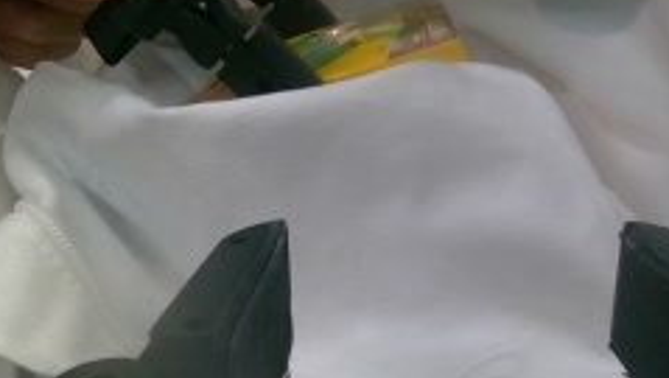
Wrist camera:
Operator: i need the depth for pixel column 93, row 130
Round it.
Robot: Approx. 19 cm
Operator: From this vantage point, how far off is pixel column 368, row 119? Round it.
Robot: Approx. 18 cm
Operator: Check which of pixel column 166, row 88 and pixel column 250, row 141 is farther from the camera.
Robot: Pixel column 166, row 88
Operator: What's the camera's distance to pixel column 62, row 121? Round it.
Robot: Approx. 20 cm
